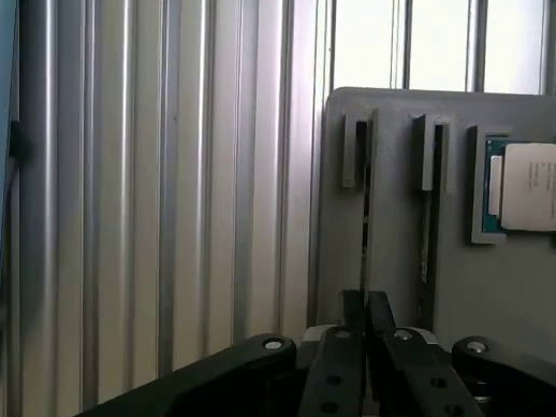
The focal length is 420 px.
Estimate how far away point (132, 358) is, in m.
0.222
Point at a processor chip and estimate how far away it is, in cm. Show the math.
Location: (540, 180)
Endpoints: (539, 230), (543, 143)
Apparent size = sqrt((543 - 539)^2 + (230 - 143)^2) = 87 px
Physical size: about 4.2 cm
Depth = focal length * physical size / apparent size = 420 * 4.2 / 87 = 20.3 cm
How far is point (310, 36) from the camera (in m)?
0.220
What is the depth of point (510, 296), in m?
0.217
